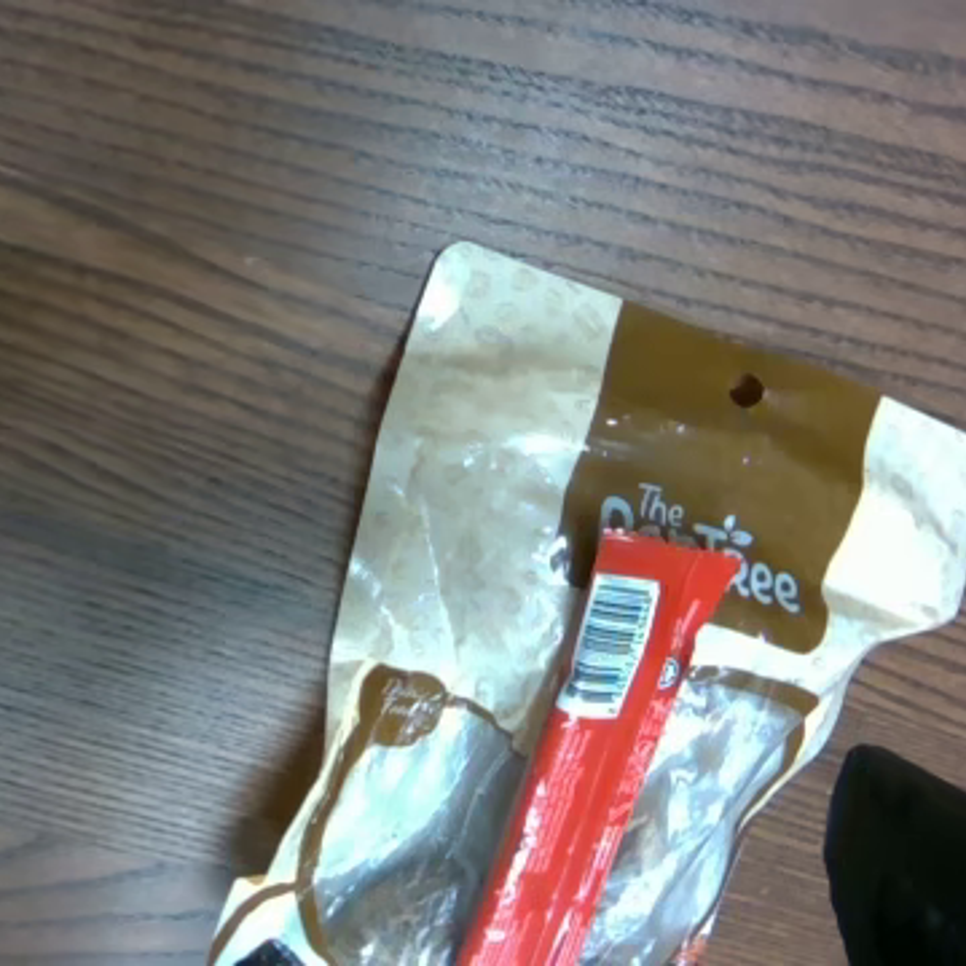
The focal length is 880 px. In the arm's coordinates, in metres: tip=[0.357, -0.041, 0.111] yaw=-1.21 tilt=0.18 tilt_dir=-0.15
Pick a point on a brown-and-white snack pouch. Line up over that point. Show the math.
Brown-and-white snack pouch: pixel (583, 417)
Going straight down, the gripper lands at: (312, 478)
Offset right in the image: about 0.062 m
Offset up in the image: about 0.017 m
Image right, in the arm's axes = (cos(yaw), sin(yaw)) = (cos(-1.21), sin(-1.21)) = (0.353, -0.936)
Image up, in the arm's axes = (-sin(yaw), cos(yaw)) = (0.936, 0.353)
Move = offset right * image right + offset up * image up = 0.062 * (0.353, -0.936) + 0.017 * (0.936, 0.353) = (0.038, -0.052) m
Target = tip + move = (0.357, -0.041) + (0.038, -0.052) = (0.395, -0.093) m
Length of the move = sqrt(0.038^2 + (-0.052)^2) = 0.064 m
Lined up before the move (within 0.02 m)? 0.064 >= 0.02, so no
